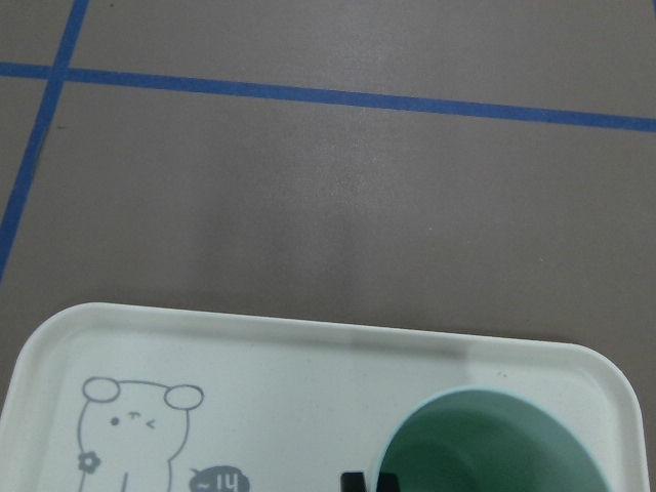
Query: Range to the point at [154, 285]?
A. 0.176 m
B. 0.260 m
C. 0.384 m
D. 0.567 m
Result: B. 0.260 m
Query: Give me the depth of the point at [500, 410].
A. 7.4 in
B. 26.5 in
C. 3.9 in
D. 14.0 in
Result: A. 7.4 in
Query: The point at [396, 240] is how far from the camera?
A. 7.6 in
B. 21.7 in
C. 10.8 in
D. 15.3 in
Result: C. 10.8 in
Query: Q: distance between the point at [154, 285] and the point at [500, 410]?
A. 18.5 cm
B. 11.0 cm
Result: A. 18.5 cm
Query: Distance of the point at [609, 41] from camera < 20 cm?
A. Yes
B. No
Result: B. No
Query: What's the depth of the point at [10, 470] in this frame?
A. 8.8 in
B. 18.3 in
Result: A. 8.8 in
